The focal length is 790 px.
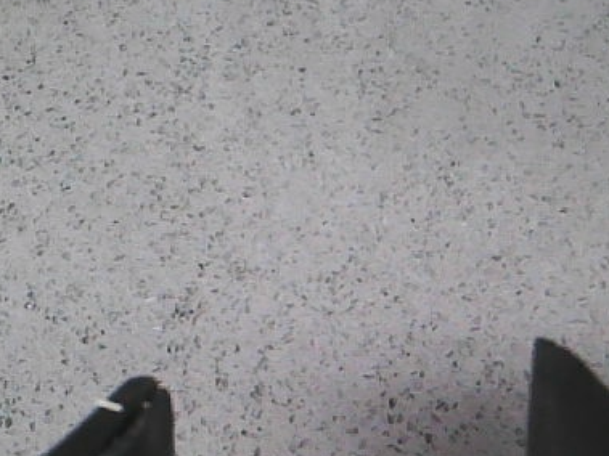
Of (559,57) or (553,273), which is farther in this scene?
(559,57)

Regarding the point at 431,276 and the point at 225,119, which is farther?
the point at 225,119

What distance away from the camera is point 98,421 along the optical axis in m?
0.099

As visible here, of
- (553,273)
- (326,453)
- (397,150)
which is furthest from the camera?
(397,150)

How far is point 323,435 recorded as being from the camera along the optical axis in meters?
0.239

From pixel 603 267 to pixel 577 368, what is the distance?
0.529 feet

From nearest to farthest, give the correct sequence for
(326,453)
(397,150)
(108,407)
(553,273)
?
1. (108,407)
2. (326,453)
3. (553,273)
4. (397,150)

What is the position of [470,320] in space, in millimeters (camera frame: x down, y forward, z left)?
(30, 253, -53)

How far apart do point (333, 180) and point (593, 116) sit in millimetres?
99

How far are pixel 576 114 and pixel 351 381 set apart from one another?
12.8cm

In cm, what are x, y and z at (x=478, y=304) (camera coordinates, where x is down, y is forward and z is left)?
(2.5, 25.5, -5.6)

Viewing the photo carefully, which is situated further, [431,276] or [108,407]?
[431,276]

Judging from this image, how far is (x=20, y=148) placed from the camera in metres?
0.284

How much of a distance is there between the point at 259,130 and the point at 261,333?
0.075m

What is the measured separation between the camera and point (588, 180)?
0.273 m

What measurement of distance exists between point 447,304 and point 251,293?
64 mm

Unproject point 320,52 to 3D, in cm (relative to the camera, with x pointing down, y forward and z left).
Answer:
(-6.7, 29.9, -0.6)

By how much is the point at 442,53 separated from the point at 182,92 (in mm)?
99

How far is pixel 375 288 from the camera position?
259mm

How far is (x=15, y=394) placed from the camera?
24.8 cm

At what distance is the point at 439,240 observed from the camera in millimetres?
265

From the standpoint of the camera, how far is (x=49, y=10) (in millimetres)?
310

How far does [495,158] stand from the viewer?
10.93 inches
